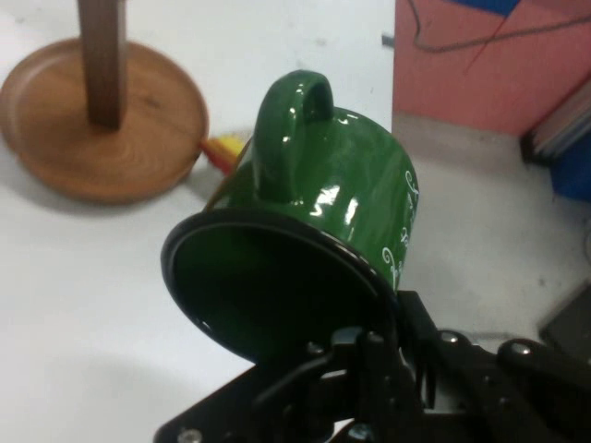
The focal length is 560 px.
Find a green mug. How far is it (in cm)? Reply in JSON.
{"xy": [290, 258], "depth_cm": 21.0}
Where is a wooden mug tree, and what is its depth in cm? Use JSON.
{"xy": [103, 117], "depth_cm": 41.0}
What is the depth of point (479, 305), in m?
1.179
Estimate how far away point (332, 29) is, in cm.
56.3
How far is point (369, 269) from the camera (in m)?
0.154
